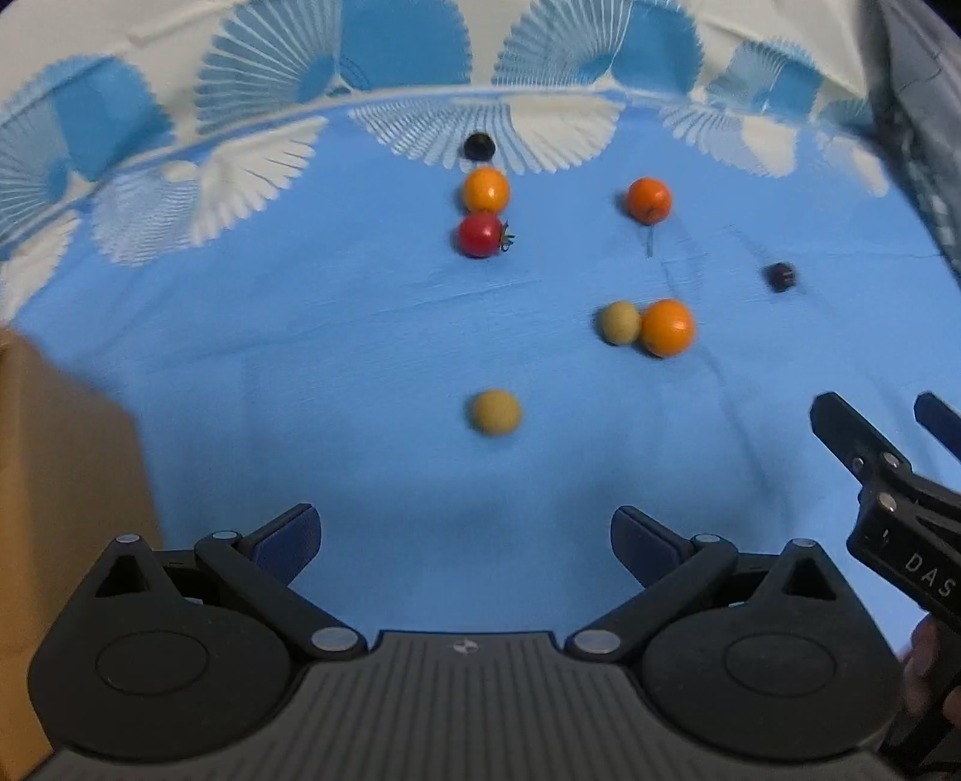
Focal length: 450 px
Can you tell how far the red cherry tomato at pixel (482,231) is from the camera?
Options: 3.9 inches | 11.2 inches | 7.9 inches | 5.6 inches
11.2 inches
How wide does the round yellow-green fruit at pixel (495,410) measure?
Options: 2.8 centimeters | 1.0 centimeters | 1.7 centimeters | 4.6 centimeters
2.8 centimeters
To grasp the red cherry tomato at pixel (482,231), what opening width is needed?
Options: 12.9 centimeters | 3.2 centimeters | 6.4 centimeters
3.2 centimeters
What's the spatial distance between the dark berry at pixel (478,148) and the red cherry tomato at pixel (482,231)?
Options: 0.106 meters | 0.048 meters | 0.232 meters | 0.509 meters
0.106 meters
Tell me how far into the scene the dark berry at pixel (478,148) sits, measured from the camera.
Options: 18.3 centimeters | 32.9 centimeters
32.9 centimeters
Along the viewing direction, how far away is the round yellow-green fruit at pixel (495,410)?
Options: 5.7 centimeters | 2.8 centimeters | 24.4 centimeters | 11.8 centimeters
24.4 centimeters
